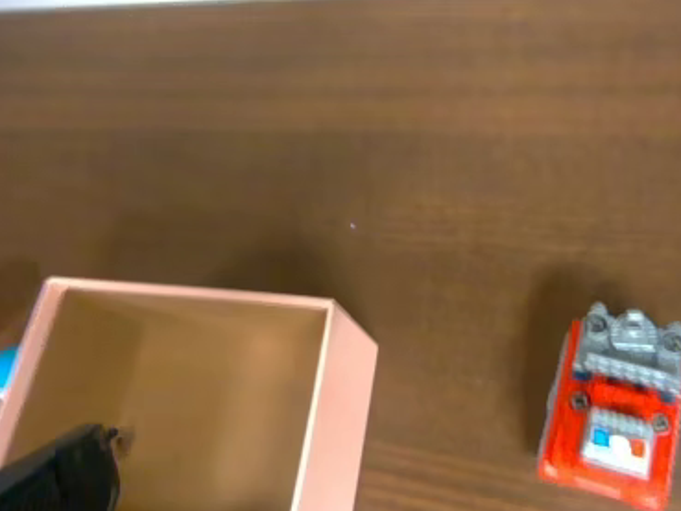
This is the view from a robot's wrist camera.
How far forward along the gripper's pointing direction does the toy car at (617, 395) sit relative to the gripper's fingertips (cm)? Use a full sentence. Answer: For the fingertips to be even with the toy car at (617, 395), the arm must advance 17.2 cm.
left or right of the jaws: the toy car at (617, 395)
Use a full sentence. Answer: With respect to the fingers, the toy car at (617, 395) is located on the right.
